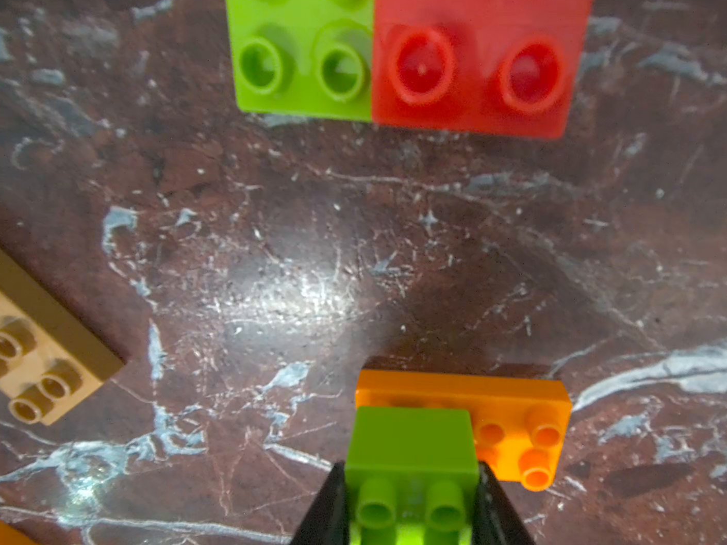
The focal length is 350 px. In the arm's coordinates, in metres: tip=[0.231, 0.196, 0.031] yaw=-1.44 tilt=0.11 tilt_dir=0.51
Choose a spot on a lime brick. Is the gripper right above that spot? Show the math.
Lime brick: pixel (298, 20)
Spot straight below the gripper: (410, 478)
Gap right in the picture ≈ -0.023 m
Gap up in the picture ≈ 0.102 m
Picture right, in the arm's axes = (cos(yaw), sin(yaw)) = (cos(-1.44), sin(-1.44)) = (0.130, -0.991)
Picture up, in the arm's axes = (-sin(yaw), cos(yaw)) = (0.991, 0.130)
Move = gap right × picture right + gap up × picture up = -0.023 × (0.130, -0.991) + 0.102 × (0.991, 0.130) = (0.098, 0.036) m
Target = tip + move = (0.231, 0.196) + (0.098, 0.036) = (0.329, 0.232) m
Distance to move = √(0.098² + 0.036²) = 0.104 m
Lined up (within 0.02 m)? 0.104 ≥ 0.02, so no
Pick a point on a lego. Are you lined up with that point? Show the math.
Lego: pixel (22, 346)
Spot straight below the gripper: (410, 478)
Gap right in the picture ≈ -0.111 m
Gap up in the picture ≈ 0.029 m
Picture right, in the arm's axes = (cos(yaw), sin(yaw)) = (cos(-1.44), sin(-1.44)) = (0.130, -0.991)
Picture up, in the arm's axes = (-sin(yaw), cos(yaw)) = (0.991, 0.130)
Move = gap right × picture right + gap up × picture up = -0.111 × (0.130, -0.991) + 0.029 × (0.991, 0.130) = (0.014, 0.114) m
Target = tip + move = (0.231, 0.196) + (0.014, 0.114) = (0.245, 0.310) m
Distance to move = √(0.014² + 0.114²) = 0.115 m
Lined up (within 0.02 m)? 0.115 ≥ 0.02, so no
